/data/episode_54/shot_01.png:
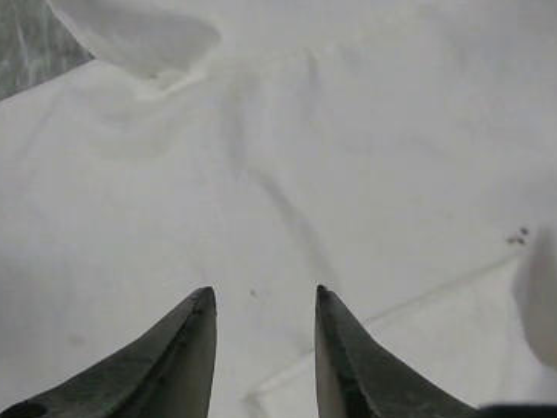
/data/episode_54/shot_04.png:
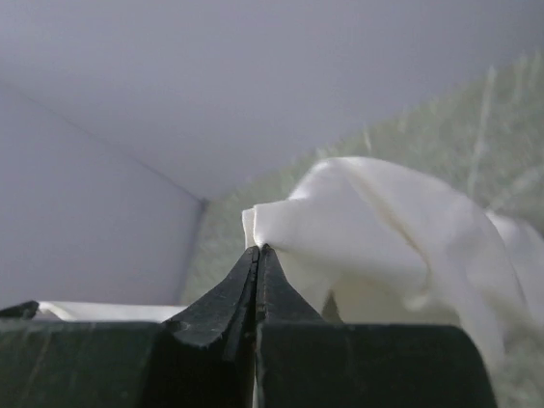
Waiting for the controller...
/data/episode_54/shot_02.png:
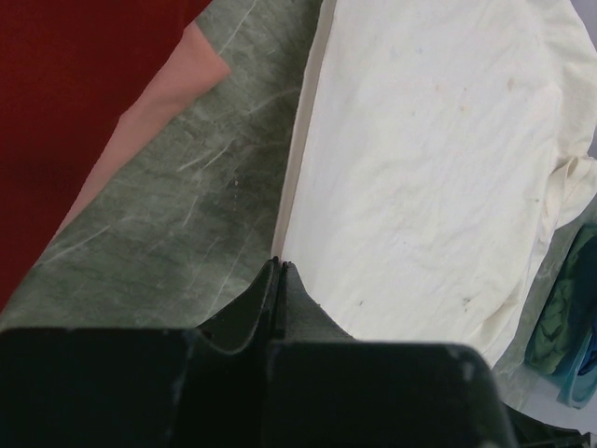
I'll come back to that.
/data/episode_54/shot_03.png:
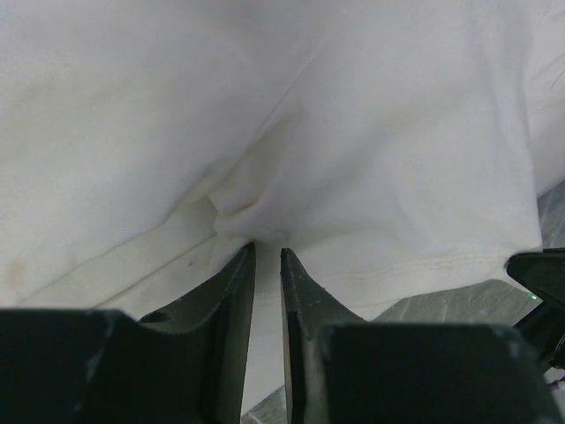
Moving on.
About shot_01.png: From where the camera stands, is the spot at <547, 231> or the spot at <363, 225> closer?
The spot at <547, 231>
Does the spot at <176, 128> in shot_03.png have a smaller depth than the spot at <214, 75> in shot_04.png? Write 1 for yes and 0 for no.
1
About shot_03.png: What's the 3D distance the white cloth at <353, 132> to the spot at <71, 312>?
132 millimetres
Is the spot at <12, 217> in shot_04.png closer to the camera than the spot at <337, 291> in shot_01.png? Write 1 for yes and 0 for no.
0
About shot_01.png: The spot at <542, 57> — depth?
215 millimetres
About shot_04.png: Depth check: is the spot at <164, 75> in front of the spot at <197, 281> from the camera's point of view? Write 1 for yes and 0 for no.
1
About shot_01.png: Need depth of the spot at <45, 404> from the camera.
79 millimetres
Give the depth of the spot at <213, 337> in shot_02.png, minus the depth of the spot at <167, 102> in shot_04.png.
-751 millimetres
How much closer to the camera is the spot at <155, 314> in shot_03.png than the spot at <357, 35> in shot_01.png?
174 millimetres
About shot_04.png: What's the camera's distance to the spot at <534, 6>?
536 millimetres
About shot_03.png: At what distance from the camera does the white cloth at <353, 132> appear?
147 millimetres
